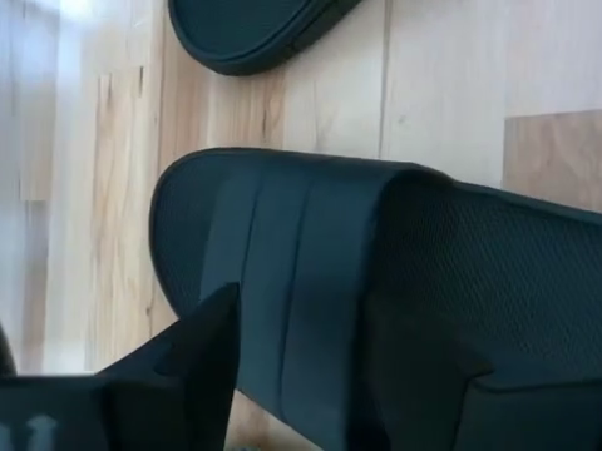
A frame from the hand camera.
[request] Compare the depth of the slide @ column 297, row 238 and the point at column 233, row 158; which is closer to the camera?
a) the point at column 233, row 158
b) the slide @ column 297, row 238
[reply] b) the slide @ column 297, row 238
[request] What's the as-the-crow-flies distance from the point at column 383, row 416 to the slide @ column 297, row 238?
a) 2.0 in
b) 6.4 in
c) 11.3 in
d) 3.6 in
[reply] a) 2.0 in
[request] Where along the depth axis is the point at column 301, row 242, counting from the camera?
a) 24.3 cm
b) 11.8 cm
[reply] b) 11.8 cm
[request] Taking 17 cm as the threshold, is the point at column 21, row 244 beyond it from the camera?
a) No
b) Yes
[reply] b) Yes
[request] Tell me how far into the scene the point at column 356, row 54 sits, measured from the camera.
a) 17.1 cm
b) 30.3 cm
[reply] a) 17.1 cm
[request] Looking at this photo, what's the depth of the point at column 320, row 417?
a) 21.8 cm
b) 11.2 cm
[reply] b) 11.2 cm
